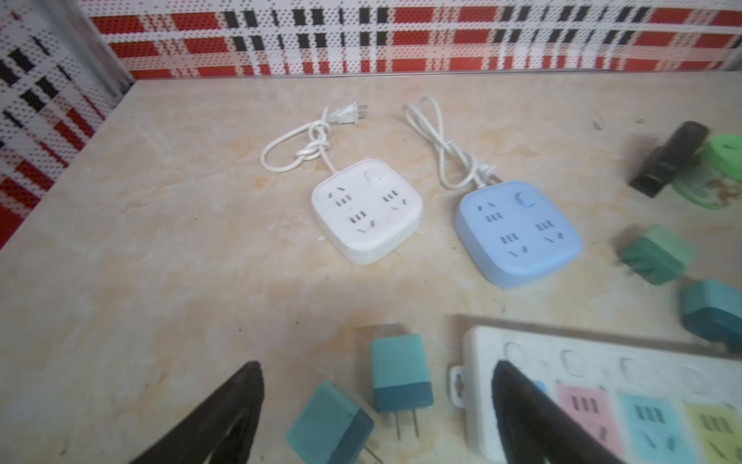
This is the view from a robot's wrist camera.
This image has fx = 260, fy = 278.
Test item: indicate whether the teal plug near x=658, y=255 is located left or right of the gripper.
Options: left | right
right
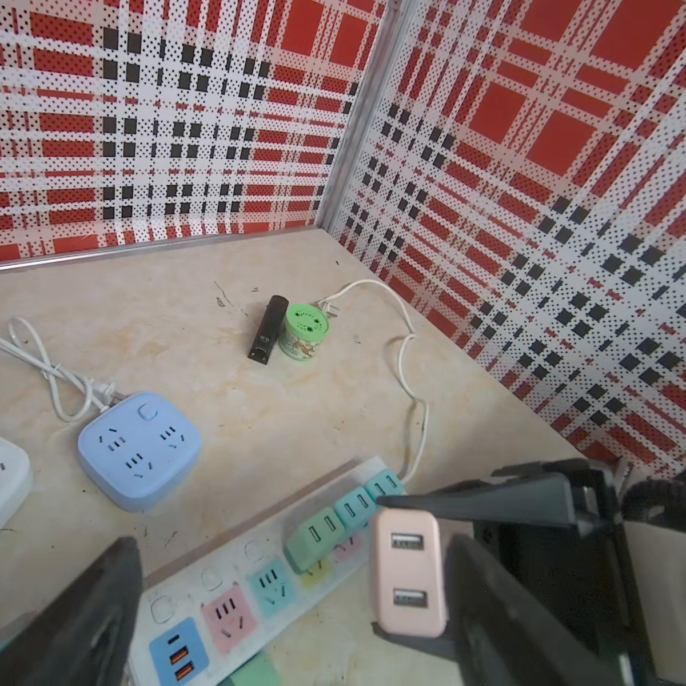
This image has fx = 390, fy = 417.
Test item: indicate whether the long white power strip near x=221, y=606 is located left or right of the gripper.
Options: right | left
left
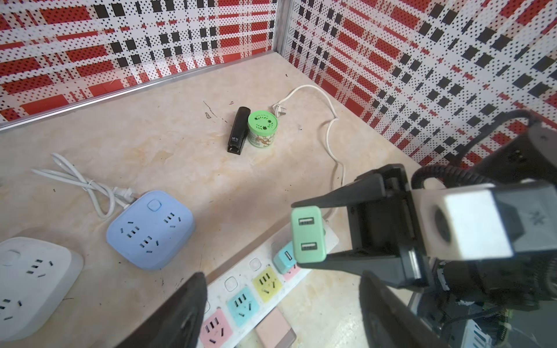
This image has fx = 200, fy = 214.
Test item: indicate whether the white power strip near x=221, y=334 is located left or right of the gripper.
Options: right | left
left
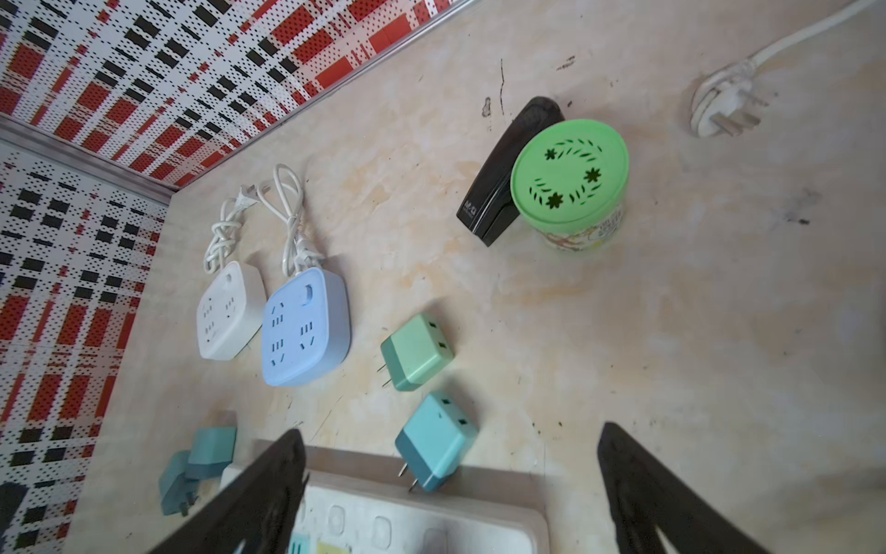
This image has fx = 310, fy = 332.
Test item: indicate whether the black stapler is located left or right of the gripper.
Options: left | right
right
